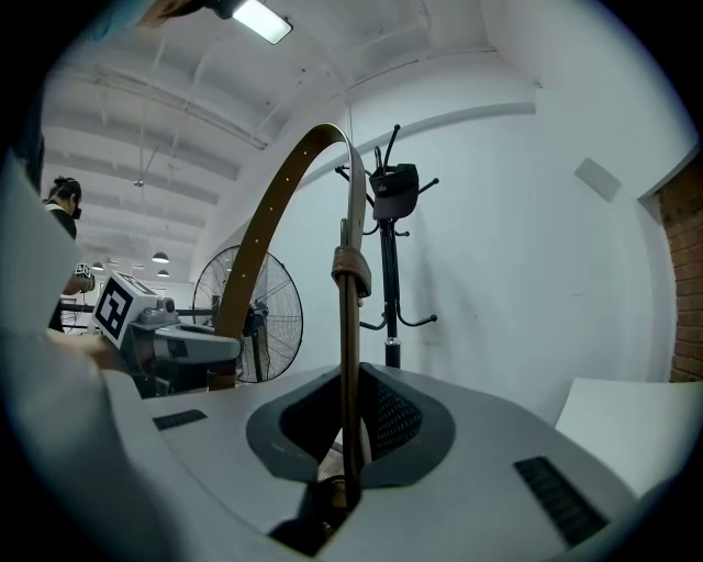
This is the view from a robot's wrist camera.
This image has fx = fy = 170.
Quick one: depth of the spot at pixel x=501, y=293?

547 mm.

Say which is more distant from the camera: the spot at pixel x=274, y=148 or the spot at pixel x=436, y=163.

The spot at pixel x=274, y=148.

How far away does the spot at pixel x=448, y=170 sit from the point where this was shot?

698 mm.

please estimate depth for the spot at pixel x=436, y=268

710 mm.

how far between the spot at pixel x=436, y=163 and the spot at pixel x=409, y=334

918 mm.

